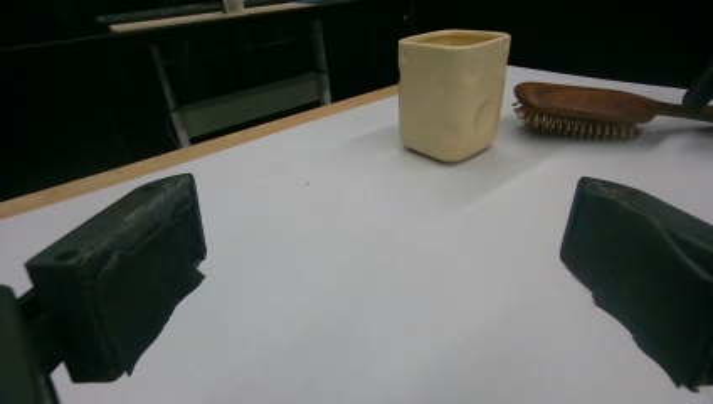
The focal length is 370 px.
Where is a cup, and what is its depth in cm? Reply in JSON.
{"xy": [451, 59], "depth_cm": 30.4}
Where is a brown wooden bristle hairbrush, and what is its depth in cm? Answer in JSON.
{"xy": [565, 110], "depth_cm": 37.9}
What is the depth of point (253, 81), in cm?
193.8
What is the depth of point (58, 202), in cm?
37.2
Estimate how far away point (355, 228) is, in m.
0.286
